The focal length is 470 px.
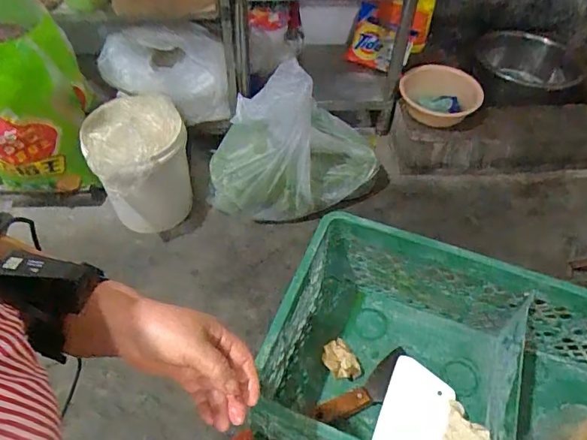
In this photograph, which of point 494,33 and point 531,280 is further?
point 494,33

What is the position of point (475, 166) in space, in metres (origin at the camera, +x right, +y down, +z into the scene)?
(0.684, -0.202, 1.778)

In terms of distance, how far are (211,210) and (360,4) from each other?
36.47 inches

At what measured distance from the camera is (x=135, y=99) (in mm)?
1456

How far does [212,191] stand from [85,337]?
1216 millimetres

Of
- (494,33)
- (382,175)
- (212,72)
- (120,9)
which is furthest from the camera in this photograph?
(494,33)

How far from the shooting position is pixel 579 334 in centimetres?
72.5

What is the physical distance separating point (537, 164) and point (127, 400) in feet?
5.39

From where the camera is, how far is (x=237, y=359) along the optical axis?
0.44 meters

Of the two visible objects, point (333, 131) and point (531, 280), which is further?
point (333, 131)

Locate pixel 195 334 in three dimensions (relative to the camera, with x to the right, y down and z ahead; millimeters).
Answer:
(-82, 96, 395)

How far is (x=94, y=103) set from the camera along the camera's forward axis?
1.51 meters

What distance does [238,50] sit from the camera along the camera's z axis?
1452 millimetres

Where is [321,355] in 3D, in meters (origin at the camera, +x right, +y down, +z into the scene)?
(0.045, 0.219, 0.763)

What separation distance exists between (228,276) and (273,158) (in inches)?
16.64

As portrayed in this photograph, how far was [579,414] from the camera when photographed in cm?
62.1

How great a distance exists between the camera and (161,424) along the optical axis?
123.1 centimetres

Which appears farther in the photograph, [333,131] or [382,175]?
[382,175]

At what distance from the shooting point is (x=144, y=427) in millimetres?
1229

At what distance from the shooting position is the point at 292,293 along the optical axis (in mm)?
648

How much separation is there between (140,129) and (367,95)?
890 millimetres

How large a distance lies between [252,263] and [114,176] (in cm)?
52.0

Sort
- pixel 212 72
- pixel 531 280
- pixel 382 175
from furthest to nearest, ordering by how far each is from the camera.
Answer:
pixel 382 175 → pixel 212 72 → pixel 531 280
